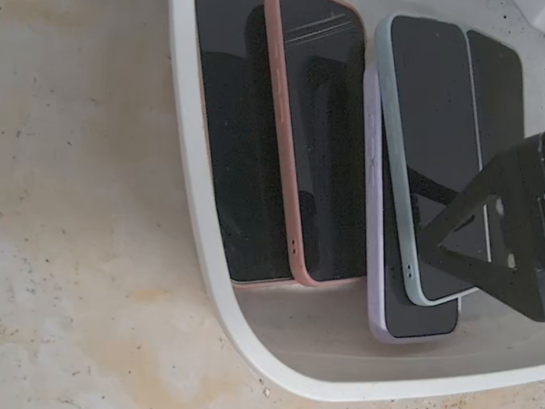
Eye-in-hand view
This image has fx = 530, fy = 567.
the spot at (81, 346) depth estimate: 24.7 cm
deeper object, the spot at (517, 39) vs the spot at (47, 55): the spot at (517, 39)
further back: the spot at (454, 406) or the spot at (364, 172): the spot at (454, 406)
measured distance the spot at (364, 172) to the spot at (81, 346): 16.7 cm
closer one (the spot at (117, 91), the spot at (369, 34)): the spot at (117, 91)
